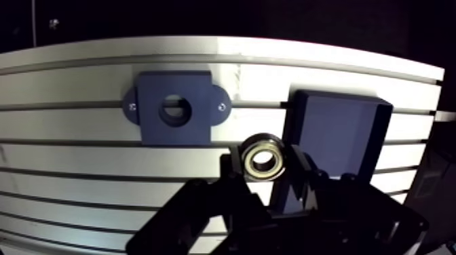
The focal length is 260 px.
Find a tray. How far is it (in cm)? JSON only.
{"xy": [338, 129], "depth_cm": 30.3}
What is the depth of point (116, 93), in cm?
27.3
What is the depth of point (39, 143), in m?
0.29
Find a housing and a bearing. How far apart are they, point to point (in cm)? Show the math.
Housing: pixel (177, 132), depth ≈ 27.0 cm
Bearing: pixel (263, 162), depth ≈ 18.7 cm
Difference across the image ≈ 7.8 cm
Depth difference = 27.0 − 18.7 = 8.3 cm
Straight-line distance = √(difference across the image² + depth difference²) = √(7.8² + 8.3²) = 11.4 cm
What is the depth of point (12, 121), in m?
0.27
